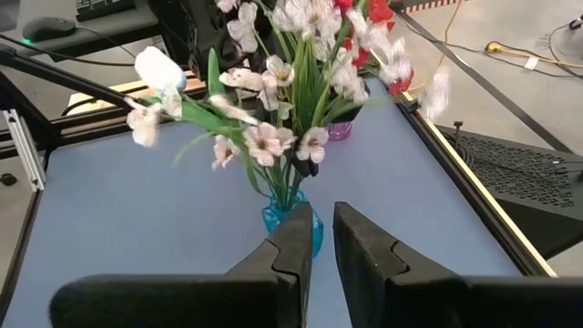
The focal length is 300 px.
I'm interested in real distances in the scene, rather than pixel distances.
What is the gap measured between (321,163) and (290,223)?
1.577 feet

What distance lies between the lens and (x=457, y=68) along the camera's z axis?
2159 mm

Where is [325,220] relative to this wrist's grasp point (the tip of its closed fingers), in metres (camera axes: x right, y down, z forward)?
(0.039, 0.073, 0.380)

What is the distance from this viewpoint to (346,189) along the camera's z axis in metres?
0.524

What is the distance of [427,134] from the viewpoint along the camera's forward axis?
0.578 m

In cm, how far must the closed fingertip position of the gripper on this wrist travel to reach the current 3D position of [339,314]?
35.0

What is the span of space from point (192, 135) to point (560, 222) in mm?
974

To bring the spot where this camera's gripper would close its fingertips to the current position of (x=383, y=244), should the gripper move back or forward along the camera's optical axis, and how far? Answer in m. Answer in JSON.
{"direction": "back", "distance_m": 0.038}

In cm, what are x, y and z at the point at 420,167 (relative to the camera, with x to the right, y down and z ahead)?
(23.3, 0.4, 54.9)

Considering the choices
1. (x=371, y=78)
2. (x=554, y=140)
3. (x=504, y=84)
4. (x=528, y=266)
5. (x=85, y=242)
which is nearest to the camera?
(x=528, y=266)

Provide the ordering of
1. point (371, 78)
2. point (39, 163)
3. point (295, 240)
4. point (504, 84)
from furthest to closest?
point (504, 84), point (371, 78), point (39, 163), point (295, 240)

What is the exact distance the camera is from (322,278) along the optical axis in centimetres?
43.1

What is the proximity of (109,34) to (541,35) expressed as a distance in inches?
120.82

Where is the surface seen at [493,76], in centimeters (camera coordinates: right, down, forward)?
(142.1, -64.2, 209.1)

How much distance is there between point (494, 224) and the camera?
18.28 inches

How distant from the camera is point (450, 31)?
2.485 meters

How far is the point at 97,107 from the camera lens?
66.3cm

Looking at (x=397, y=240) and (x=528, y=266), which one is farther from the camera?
(x=528, y=266)

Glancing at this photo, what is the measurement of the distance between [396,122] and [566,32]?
2.865m

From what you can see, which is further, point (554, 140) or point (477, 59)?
point (477, 59)

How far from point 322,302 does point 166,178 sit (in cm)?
35.8

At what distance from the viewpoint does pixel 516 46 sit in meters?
2.311

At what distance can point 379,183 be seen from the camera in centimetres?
53.0

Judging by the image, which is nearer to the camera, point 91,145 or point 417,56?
point 91,145

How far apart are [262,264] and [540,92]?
2.575m

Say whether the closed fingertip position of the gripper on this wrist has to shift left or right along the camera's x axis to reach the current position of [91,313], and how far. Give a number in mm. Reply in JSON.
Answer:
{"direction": "left", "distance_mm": 35}

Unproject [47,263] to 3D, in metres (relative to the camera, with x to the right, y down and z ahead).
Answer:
(-0.392, 0.155, 0.457)
